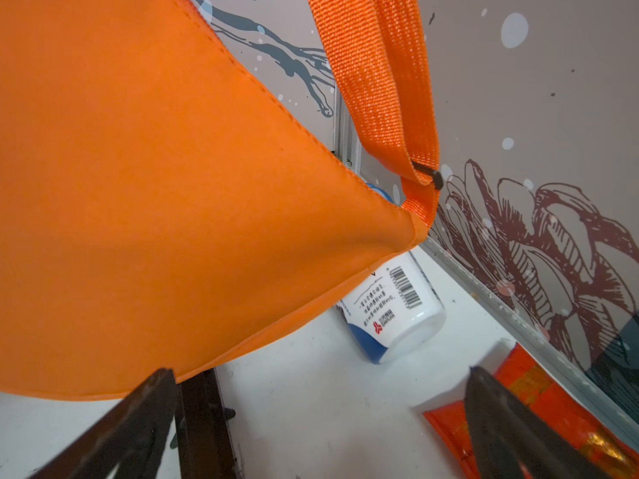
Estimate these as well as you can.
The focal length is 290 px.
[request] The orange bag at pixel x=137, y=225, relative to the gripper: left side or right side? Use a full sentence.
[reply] In this image, the orange bag at pixel x=137, y=225 sits on the gripper's left.
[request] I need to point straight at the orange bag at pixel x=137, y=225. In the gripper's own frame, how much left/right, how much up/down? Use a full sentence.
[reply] Aligning the claw with the orange bag at pixel x=137, y=225 in the gripper's own frame takes 6.7cm to the left and 3.8cm up.
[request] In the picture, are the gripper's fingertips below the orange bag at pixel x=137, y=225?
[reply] Yes.
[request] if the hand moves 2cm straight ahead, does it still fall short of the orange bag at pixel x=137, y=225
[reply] yes
